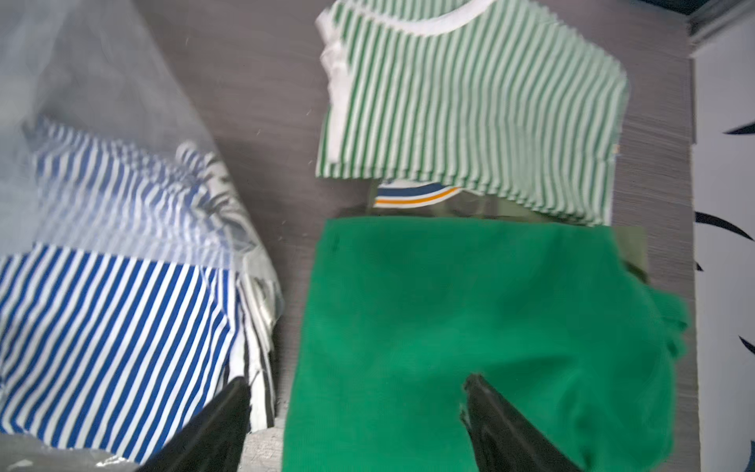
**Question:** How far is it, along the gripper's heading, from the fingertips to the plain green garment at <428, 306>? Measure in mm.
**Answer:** 84 mm

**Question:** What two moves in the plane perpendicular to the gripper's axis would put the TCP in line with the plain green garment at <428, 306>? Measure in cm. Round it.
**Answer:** 4 cm right, then 4 cm down

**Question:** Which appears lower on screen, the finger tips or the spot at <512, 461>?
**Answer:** the spot at <512, 461>

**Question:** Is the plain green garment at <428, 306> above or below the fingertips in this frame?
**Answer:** above

